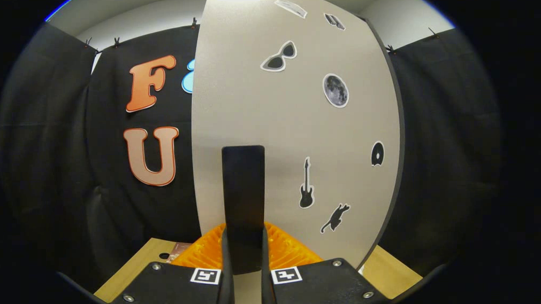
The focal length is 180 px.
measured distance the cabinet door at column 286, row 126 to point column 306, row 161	0.038 metres
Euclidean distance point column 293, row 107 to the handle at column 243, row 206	0.094 metres
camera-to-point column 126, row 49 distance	0.280 metres
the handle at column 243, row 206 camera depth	0.116 metres
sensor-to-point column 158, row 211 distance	0.354 metres
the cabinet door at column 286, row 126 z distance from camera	0.133 metres
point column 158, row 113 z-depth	0.342 metres
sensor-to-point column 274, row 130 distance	0.131 metres
